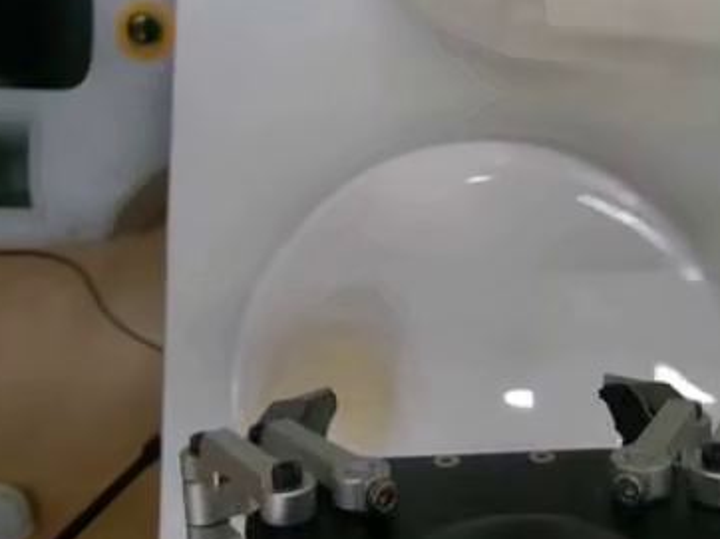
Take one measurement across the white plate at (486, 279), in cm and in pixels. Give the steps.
Real size ≈ 29.2 cm
Edge pixels: (252, 305), (709, 288)
Apparent size = √((709 − 252)² + (305 − 288)²) = 457 px
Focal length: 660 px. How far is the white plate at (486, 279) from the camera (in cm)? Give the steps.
Distance = focal length × real size ÷ apparent size = 660 × 29.2 ÷ 457 = 42.2 cm
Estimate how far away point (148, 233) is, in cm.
112.0
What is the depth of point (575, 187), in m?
0.42
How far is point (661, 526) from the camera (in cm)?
14.2
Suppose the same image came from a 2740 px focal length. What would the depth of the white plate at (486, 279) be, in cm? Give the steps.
Distance = focal length × real size ÷ apparent size = 2740 × 29.2 ÷ 457 = 175.1 cm
